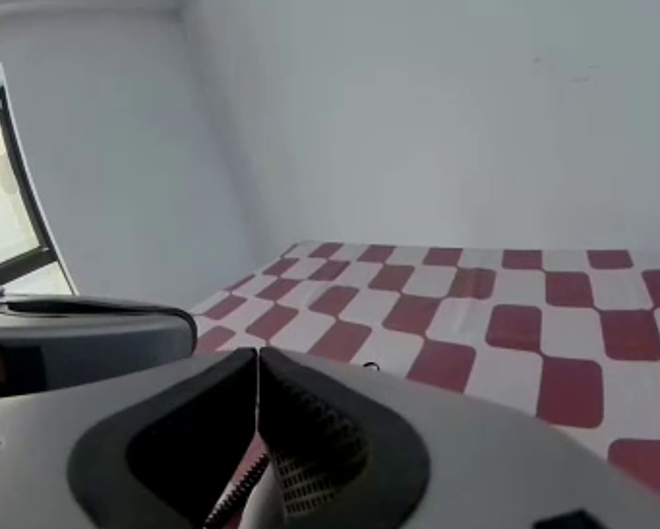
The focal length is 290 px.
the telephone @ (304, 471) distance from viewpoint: 8.5 centimeters
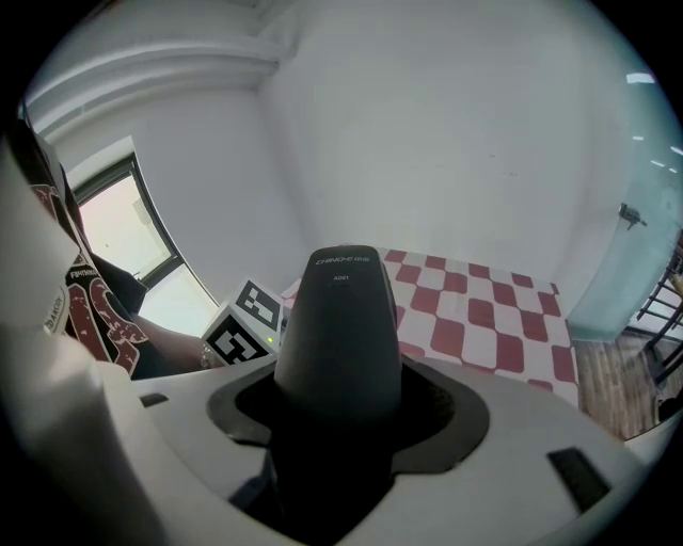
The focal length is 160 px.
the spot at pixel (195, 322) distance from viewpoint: 111.4 centimeters
